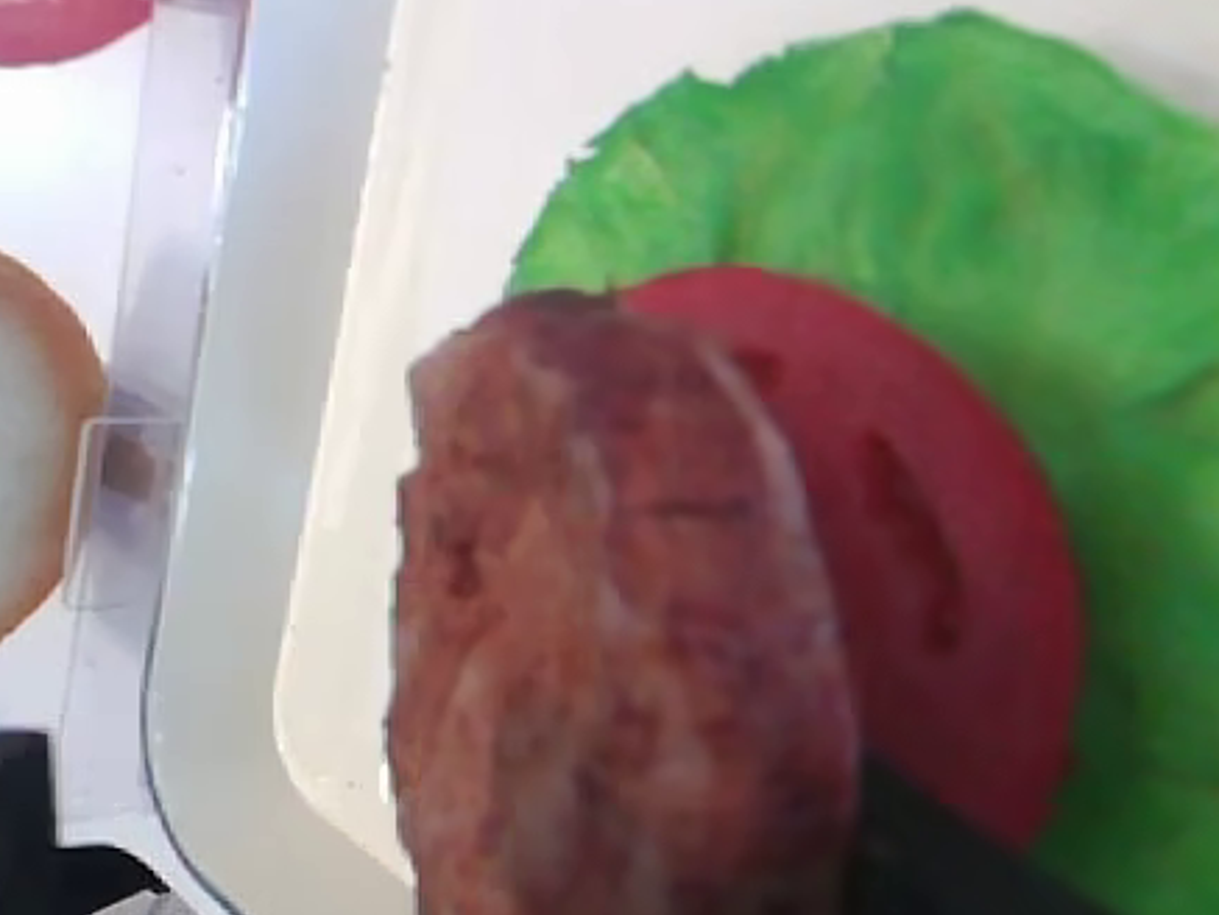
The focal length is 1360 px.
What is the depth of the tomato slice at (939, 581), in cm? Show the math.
Actual size ≈ 6.1 cm
Endpoints: (773, 273), (1054, 793)
Apparent size = √((1054 − 773)² + (793 − 273)²) = 591 px
Distance from the camera = focal length × actual size ÷ apparent size = 1360 × 6.1 ÷ 591 = 14.0 cm
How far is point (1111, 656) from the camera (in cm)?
13.2
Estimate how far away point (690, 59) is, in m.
0.191
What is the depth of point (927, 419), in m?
0.137
